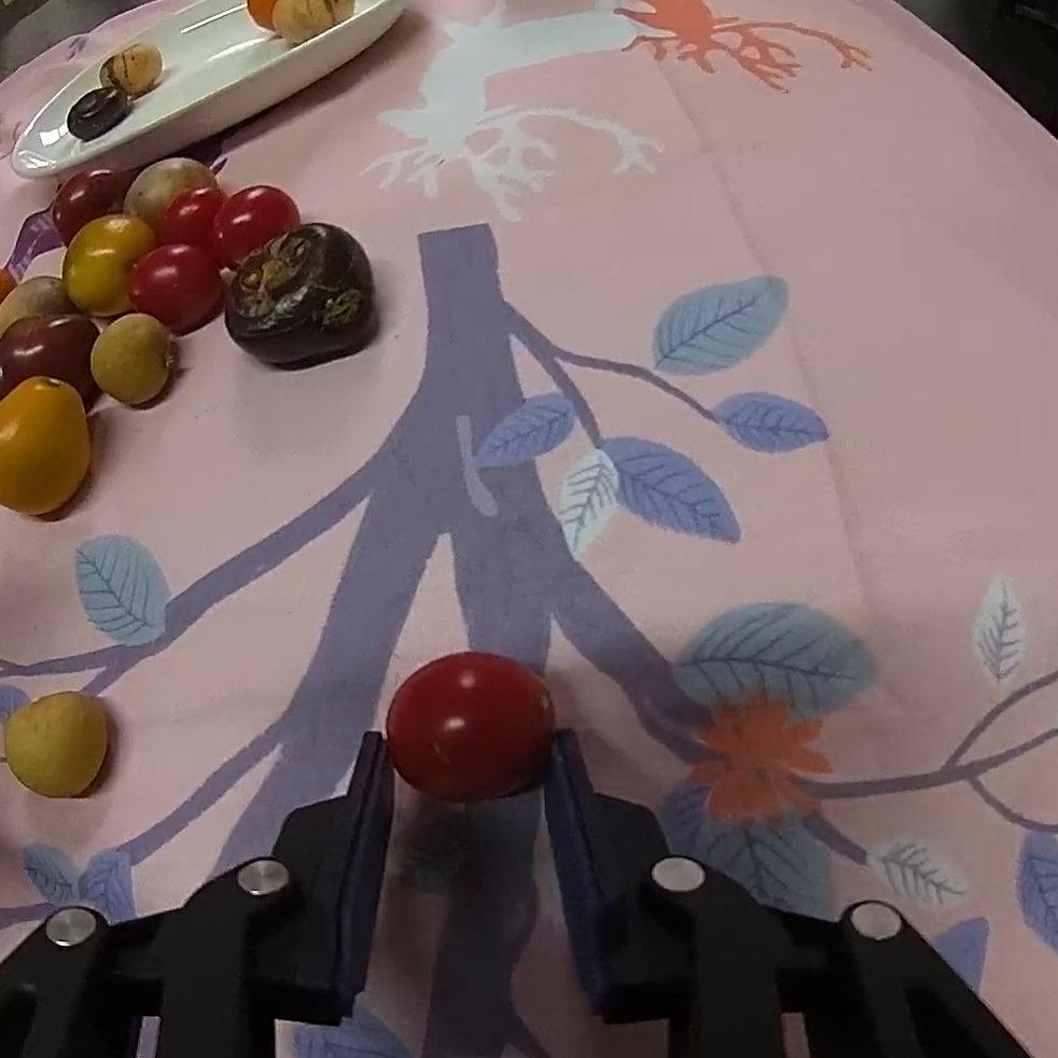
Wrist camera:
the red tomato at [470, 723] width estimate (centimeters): 3.1
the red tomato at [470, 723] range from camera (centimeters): 11.2
